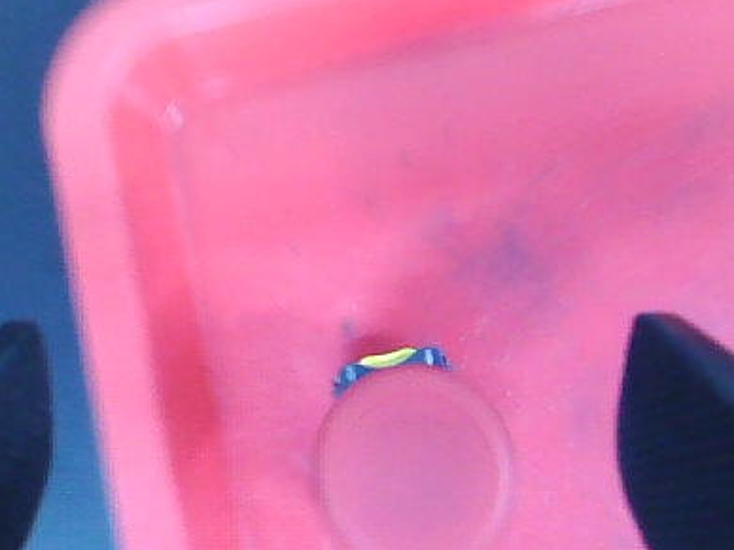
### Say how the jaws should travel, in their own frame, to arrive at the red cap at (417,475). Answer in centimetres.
Right by 1.5 centimetres; down by 5.4 centimetres; forward by 4.4 centimetres

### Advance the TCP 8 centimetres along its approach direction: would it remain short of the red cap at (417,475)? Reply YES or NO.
NO

